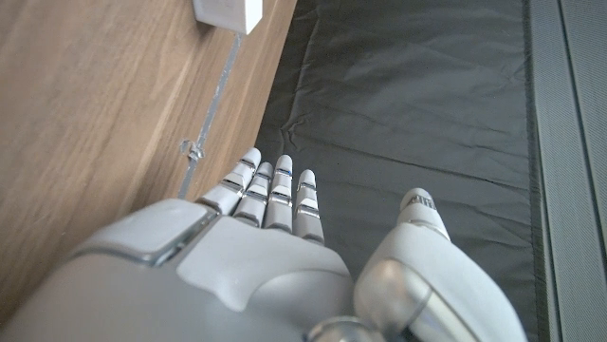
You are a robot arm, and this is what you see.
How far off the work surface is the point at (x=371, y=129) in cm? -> 31 cm
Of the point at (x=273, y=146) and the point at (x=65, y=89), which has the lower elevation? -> The point at (x=65, y=89)
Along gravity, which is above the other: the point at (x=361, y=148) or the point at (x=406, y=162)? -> The point at (x=406, y=162)
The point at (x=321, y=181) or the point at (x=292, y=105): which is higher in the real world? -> The point at (x=321, y=181)
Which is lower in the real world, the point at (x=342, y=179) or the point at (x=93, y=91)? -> The point at (x=93, y=91)
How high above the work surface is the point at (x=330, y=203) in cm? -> 23 cm
